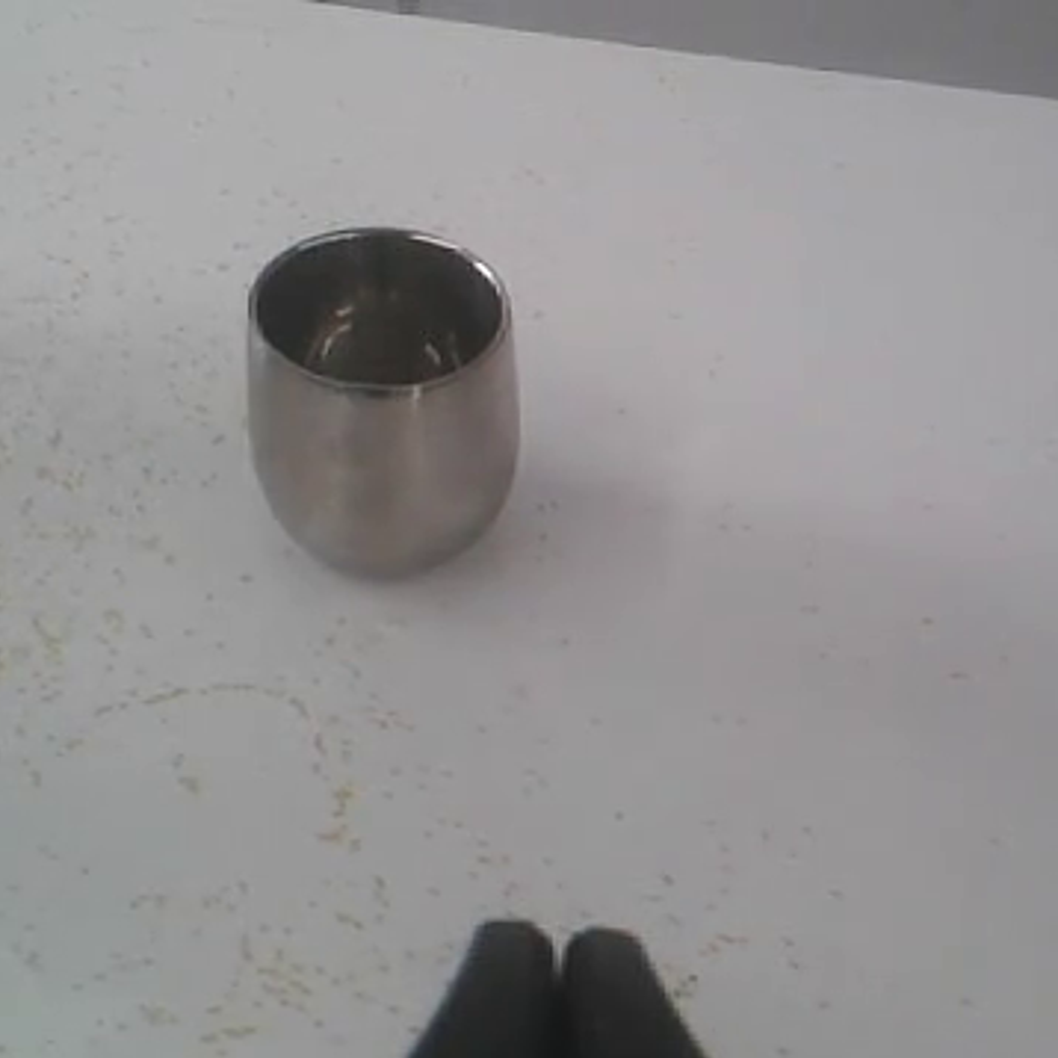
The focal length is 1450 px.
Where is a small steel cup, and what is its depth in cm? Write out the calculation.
Pixel: (379, 353)
Edges: (384, 229), (384, 574)
Apparent size = 574 - 229 = 345 px
True size ≈ 9.3 cm
Depth = focal length × true size / apparent size = 1450 × 9.3 / 345 = 39.1 cm
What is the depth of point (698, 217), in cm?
53.4
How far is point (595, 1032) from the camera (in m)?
0.10
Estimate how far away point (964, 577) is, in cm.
42.6
